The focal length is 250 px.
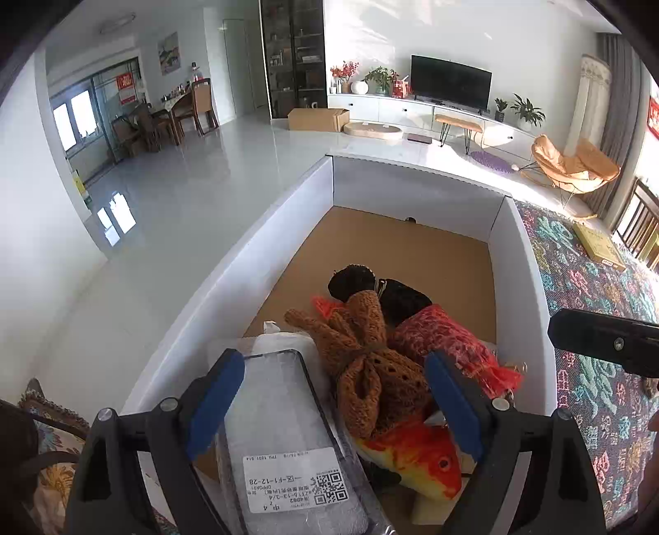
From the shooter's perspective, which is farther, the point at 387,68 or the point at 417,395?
the point at 387,68

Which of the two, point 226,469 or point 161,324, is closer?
point 226,469

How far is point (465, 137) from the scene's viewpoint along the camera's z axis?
2.048m

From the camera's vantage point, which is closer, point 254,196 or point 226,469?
point 226,469

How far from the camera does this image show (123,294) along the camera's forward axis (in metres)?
1.138

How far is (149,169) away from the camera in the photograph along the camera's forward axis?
2338 millimetres

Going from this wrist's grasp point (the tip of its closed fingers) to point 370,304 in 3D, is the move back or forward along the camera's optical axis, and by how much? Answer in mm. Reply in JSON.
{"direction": "forward", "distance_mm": 41}

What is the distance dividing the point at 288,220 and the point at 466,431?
279mm

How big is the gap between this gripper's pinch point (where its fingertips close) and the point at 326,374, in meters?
0.060

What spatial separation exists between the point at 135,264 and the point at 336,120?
2219 millimetres

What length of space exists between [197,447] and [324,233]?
13.72 inches

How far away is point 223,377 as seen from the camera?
85 mm

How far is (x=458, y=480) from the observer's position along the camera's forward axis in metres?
0.129

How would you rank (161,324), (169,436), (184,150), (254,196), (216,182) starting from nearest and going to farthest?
1. (169,436)
2. (161,324)
3. (254,196)
4. (216,182)
5. (184,150)

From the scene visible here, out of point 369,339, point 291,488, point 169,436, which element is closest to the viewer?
point 169,436

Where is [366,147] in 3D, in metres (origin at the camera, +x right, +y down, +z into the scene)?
(0.299, -1.200, 2.010)

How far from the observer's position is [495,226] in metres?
0.336

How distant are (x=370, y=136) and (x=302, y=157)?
753 mm

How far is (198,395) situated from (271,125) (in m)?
3.378

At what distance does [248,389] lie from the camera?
0.160 metres

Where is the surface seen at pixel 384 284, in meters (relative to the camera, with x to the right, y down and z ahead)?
(0.054, 0.001, 0.261)

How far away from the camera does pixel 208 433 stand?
0.064 metres

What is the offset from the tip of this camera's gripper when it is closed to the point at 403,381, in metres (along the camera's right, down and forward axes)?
(0.042, 0.023, 0.007)

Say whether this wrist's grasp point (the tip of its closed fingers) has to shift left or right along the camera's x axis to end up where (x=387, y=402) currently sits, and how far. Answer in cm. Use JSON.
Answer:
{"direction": "right", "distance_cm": 3.4}

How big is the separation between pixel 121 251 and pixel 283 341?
1.958 metres

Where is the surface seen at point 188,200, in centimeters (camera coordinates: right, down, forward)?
(-114.9, -66.1, 170.7)

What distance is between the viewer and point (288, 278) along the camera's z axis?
0.321m
